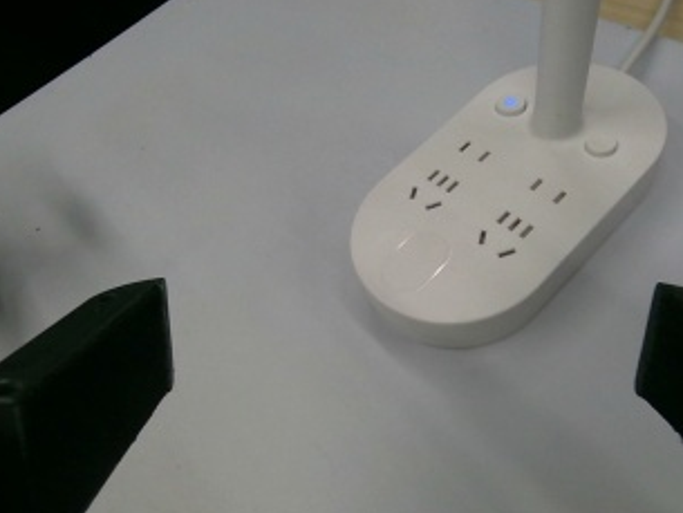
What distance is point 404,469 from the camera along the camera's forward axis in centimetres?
20.8

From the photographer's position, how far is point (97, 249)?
337mm

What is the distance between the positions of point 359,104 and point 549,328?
0.20m

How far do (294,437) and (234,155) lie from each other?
0.671 feet

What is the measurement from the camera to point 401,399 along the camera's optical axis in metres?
0.22

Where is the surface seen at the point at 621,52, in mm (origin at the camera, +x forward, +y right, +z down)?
(299, 175, -128)

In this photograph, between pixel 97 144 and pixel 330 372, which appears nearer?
pixel 330 372

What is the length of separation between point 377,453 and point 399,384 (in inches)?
1.28

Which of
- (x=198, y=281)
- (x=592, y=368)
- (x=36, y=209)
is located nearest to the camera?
(x=592, y=368)

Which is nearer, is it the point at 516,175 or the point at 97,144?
the point at 516,175

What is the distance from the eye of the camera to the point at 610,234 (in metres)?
0.23

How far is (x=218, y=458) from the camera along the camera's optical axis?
235 millimetres

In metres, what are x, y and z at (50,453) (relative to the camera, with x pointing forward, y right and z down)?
(0.061, -0.036, 0.025)

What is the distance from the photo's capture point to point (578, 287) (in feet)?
0.75

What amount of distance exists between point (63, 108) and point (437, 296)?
1.346ft

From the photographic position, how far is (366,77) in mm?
353

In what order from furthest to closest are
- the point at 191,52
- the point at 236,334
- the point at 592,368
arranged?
the point at 191,52
the point at 236,334
the point at 592,368

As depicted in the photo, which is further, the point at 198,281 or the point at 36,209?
the point at 36,209

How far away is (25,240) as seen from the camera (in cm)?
36.5

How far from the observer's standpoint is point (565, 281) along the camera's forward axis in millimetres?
225

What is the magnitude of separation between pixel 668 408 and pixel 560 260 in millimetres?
130

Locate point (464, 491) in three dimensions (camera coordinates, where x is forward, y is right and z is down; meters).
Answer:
(0.197, 0.050, 0.096)

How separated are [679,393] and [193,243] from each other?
0.921 ft
